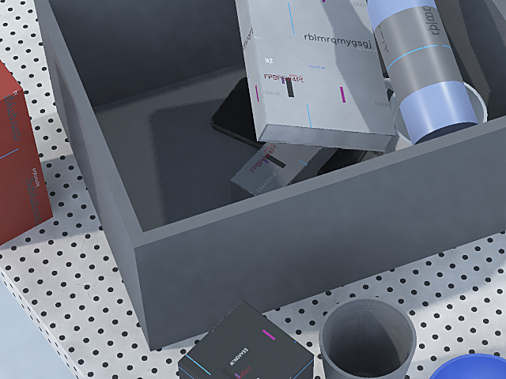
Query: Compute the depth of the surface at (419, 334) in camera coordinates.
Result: Approximately 1.26 metres.
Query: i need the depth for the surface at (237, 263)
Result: Approximately 1.19 metres.
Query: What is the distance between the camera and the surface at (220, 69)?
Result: Approximately 1.44 metres.
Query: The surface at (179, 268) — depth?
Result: Approximately 1.16 metres.
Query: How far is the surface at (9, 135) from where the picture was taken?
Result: Approximately 1.22 metres.
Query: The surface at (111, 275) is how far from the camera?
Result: Approximately 1.30 metres.
